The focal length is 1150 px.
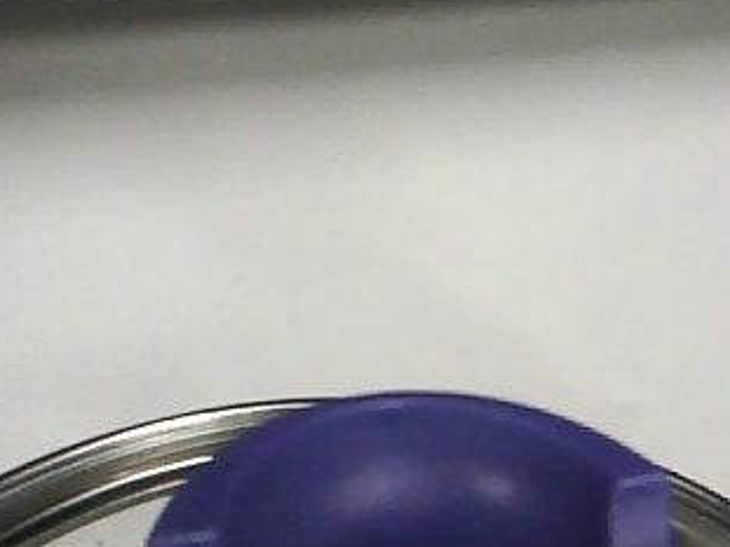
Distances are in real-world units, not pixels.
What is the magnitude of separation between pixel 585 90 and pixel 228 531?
1.085 feet

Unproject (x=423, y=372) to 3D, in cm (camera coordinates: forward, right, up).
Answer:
(44.4, 2.3, -3.8)

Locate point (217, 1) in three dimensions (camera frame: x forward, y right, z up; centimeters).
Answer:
(35.7, -4.3, 8.1)

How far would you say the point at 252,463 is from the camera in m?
0.12

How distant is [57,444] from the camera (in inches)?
15.80

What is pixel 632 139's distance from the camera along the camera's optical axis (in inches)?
16.99

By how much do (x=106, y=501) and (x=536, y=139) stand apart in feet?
0.89

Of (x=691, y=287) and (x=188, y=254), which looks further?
(x=691, y=287)

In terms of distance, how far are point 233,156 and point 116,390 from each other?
0.09 meters

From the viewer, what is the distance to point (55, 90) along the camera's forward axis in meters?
0.35

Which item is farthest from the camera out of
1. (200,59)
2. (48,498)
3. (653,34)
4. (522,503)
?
(653,34)

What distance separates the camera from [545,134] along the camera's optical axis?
16.44 inches

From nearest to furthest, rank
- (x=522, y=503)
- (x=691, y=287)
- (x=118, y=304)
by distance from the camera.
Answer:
(x=522, y=503), (x=118, y=304), (x=691, y=287)

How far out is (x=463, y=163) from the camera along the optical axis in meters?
0.41

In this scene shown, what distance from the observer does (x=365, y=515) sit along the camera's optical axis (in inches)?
4.90

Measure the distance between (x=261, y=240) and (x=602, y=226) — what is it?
13.5 centimetres

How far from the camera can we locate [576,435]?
0.13 metres

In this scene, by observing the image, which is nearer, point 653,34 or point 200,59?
point 200,59

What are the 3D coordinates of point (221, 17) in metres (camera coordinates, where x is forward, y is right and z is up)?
(0.360, -0.042, 0.077)

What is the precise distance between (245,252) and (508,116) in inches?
4.08

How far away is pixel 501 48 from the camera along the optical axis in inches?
15.65

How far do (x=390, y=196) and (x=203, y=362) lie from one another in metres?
0.09

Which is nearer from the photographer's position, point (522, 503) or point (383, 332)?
point (522, 503)
